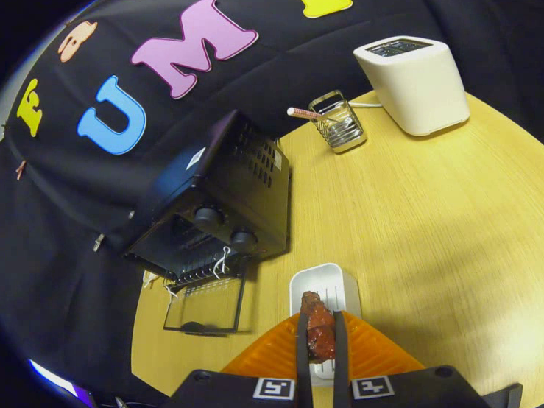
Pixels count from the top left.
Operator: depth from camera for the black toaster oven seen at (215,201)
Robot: Roughly 0.283 meters.
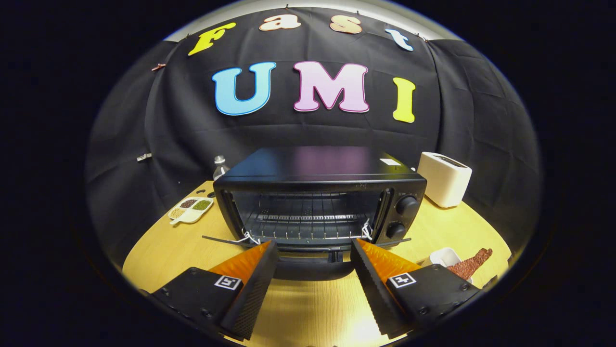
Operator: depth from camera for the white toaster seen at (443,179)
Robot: Roughly 0.370 meters.
